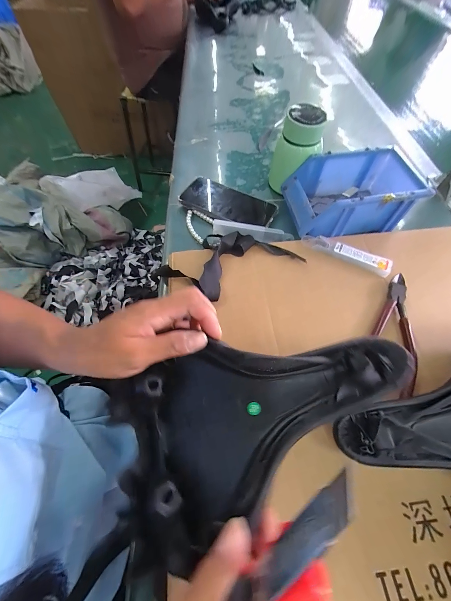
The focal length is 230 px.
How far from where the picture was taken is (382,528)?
0.678 ft

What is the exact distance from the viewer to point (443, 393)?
218 millimetres

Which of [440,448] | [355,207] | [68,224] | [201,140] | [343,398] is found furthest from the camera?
[68,224]

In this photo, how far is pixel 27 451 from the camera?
0.637ft

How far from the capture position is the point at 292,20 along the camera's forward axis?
50.03 inches

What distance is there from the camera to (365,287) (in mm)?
316

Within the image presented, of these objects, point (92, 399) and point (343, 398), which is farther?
point (92, 399)

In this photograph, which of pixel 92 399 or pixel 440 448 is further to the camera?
pixel 92 399

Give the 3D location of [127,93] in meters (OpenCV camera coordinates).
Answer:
(-0.540, -1.143, 1.293)

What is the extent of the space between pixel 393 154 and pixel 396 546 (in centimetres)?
50.6

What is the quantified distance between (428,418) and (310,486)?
0.407 feet

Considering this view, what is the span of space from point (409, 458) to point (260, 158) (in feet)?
1.806

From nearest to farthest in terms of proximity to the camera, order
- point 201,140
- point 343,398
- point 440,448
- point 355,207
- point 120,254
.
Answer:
1. point 343,398
2. point 440,448
3. point 355,207
4. point 201,140
5. point 120,254

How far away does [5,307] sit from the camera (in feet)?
0.803

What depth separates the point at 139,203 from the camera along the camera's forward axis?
158.2cm

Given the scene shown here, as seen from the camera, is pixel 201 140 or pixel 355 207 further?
pixel 201 140

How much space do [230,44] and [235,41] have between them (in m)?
0.028

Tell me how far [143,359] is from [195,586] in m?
0.130

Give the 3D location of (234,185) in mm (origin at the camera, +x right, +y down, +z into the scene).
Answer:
(19, -228, 465)

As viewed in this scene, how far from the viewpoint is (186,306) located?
0.636ft

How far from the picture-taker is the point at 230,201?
16.14 inches

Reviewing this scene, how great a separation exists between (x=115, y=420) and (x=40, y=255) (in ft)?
3.987

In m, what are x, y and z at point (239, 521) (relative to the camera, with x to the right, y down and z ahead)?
(0.009, 0.136, 0.144)
